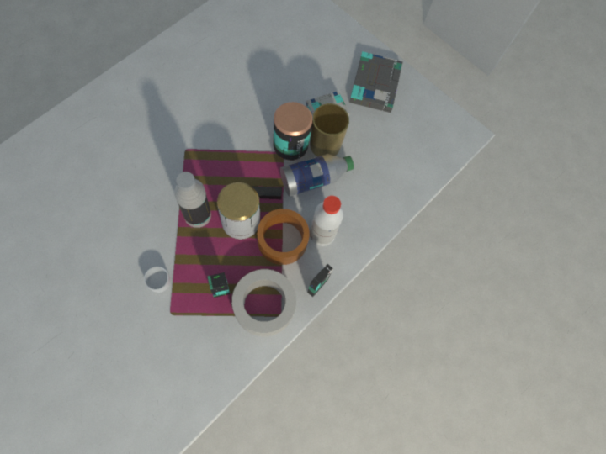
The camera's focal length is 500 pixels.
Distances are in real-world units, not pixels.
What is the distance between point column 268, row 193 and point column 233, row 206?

About 0.13 m.

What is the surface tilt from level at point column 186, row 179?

About 0°.

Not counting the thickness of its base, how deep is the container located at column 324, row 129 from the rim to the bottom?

About 0.10 m.

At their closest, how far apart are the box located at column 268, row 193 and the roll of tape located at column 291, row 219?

About 0.04 m.

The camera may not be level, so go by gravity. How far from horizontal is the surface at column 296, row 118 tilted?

About 0°.

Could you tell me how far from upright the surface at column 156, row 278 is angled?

About 89°.

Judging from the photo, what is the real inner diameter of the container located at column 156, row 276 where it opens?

About 0.04 m.

